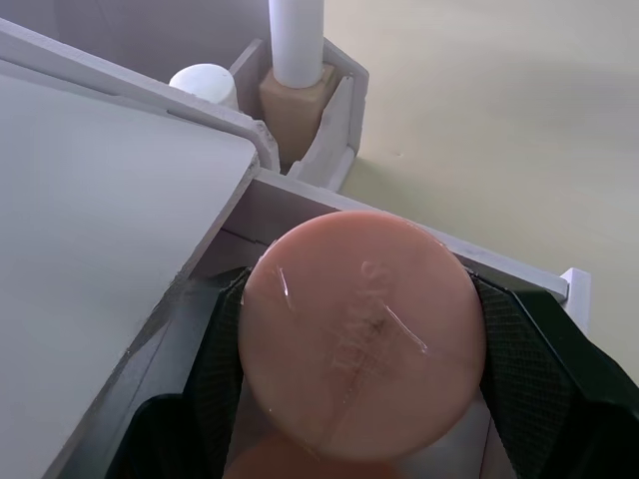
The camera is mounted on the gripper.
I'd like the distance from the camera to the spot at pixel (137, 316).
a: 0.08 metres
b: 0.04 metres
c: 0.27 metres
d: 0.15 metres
a
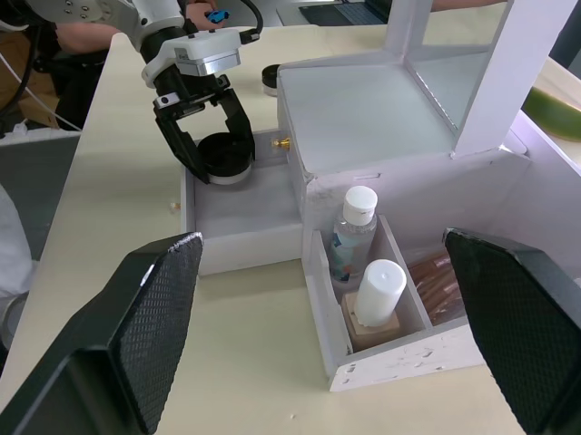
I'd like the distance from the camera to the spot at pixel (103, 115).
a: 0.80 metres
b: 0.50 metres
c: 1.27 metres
b
